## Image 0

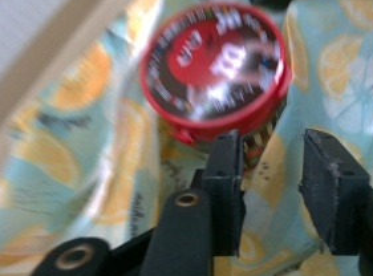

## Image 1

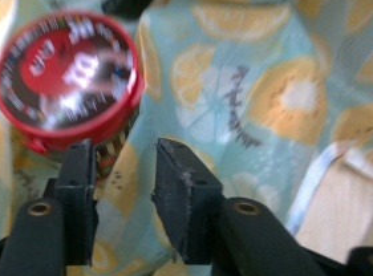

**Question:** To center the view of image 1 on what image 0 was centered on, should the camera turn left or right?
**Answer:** Left

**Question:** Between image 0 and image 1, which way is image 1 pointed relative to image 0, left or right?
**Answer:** Right

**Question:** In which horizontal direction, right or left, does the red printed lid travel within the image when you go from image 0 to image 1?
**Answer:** Left

